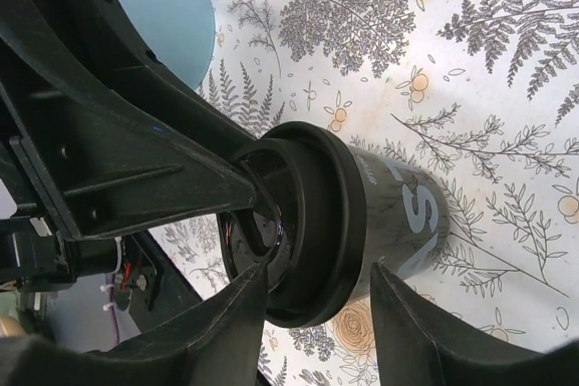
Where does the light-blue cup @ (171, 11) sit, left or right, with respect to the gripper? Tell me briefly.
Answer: Pretty sure it's left.
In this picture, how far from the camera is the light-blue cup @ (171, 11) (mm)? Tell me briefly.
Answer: It's roughly 335 mm from the lens.
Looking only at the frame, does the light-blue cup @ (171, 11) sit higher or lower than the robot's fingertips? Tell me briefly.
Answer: In the frame, the light-blue cup @ (171, 11) appears higher than the robot's fingertips.
